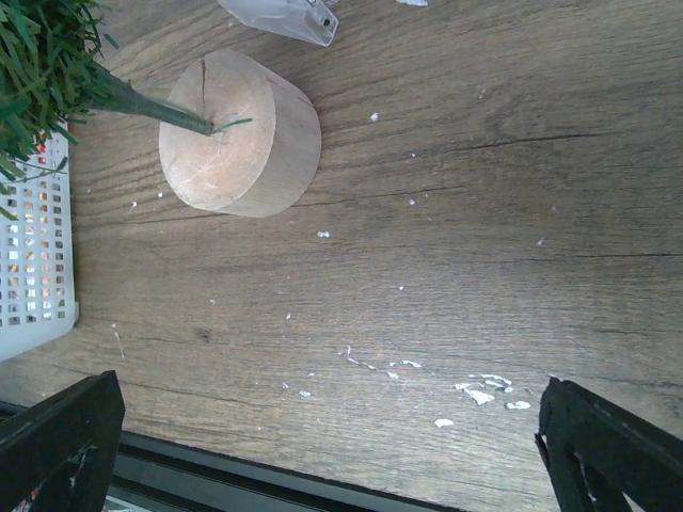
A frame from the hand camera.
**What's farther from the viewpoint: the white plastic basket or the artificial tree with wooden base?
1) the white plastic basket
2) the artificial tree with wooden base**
1) the white plastic basket

